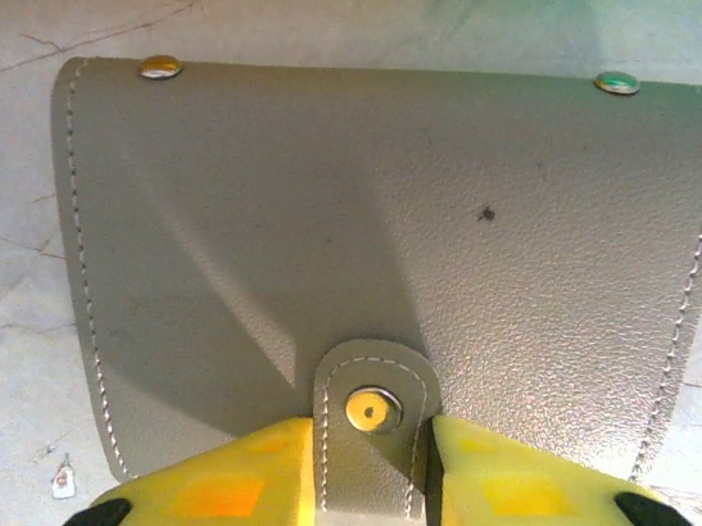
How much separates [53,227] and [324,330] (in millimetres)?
61

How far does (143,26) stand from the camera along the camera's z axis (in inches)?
3.68

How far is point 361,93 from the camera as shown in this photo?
7.7 centimetres

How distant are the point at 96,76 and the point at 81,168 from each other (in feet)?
0.05

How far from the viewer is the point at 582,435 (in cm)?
8.7

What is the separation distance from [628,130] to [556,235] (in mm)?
19

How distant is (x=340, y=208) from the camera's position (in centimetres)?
7.9

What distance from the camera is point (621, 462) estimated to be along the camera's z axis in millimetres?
88

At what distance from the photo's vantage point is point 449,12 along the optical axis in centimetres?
9.1

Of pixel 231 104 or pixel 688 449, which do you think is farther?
pixel 688 449

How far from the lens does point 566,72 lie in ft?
0.30

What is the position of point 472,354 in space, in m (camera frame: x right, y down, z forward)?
(0.020, 0.015, 0.083)

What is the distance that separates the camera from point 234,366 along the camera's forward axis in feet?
0.28

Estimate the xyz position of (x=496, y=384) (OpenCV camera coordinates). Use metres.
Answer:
(0.024, 0.020, 0.084)

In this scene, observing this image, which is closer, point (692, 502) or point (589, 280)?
point (589, 280)

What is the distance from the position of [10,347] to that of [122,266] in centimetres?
4.6

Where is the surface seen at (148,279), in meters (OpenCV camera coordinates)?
(-0.034, 0.003, 0.084)

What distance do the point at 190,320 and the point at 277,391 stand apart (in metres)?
0.02

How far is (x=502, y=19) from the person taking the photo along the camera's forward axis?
9.1cm

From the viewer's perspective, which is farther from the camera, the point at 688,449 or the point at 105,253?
the point at 688,449
